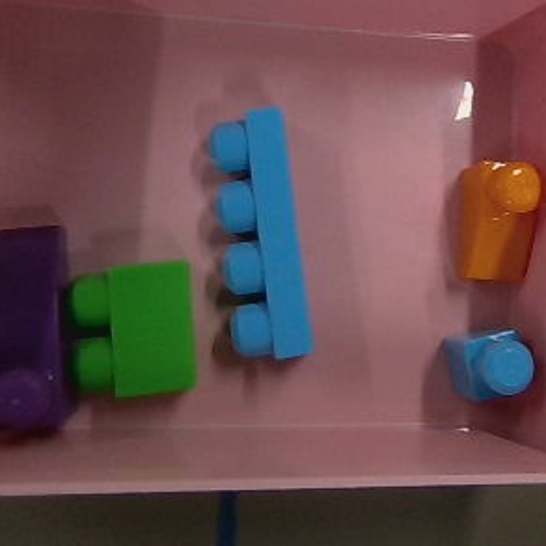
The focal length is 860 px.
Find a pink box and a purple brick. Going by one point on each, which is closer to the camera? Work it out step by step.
Pink box: at (56, 56), depth ≈ 46.1 cm
Purple brick: at (30, 382), depth ≈ 38.7 cm
Comparison: 38.7 < 46.1
Answer: purple brick
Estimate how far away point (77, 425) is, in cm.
44.1
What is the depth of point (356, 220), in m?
0.483
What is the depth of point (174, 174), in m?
0.467
